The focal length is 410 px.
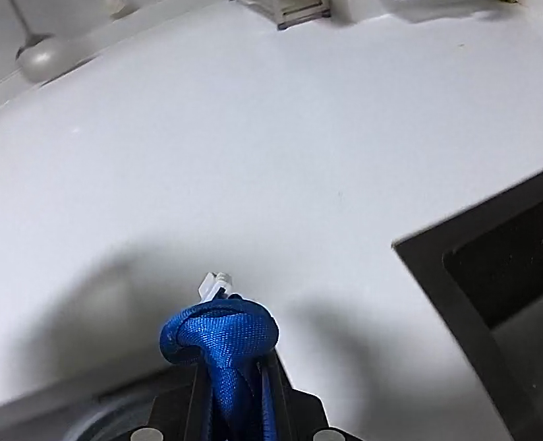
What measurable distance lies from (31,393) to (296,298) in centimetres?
19.7

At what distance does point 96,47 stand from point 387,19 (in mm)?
476

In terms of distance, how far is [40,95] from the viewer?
56.4cm

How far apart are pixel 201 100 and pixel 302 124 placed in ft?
0.41

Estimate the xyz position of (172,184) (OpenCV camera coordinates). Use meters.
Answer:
(-0.083, -0.031, 0.335)

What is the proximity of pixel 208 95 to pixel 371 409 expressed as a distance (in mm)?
350

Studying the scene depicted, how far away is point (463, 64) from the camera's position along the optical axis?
39.0 centimetres

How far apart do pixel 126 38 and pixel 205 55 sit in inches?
9.32

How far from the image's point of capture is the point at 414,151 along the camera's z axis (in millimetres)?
311

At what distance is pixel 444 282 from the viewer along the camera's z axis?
23.2cm

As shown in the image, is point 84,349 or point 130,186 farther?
point 130,186

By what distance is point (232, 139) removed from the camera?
1.183ft

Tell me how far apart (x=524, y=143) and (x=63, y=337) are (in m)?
0.40

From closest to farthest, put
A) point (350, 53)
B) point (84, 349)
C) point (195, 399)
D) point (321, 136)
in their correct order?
point (195, 399) → point (84, 349) → point (321, 136) → point (350, 53)

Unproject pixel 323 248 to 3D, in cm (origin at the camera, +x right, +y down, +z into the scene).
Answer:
(3.4, 1.8, 26.5)

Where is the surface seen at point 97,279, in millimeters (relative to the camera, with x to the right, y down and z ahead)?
(-131, 43, 283)

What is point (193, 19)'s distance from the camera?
0.61 meters

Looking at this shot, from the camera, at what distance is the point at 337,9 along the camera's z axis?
0.50 metres

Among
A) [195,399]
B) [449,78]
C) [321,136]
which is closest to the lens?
[195,399]

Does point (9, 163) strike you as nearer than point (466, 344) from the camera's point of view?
No

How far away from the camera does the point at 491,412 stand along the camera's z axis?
0.577 ft

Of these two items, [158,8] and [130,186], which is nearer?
[130,186]

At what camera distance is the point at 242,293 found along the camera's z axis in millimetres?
254
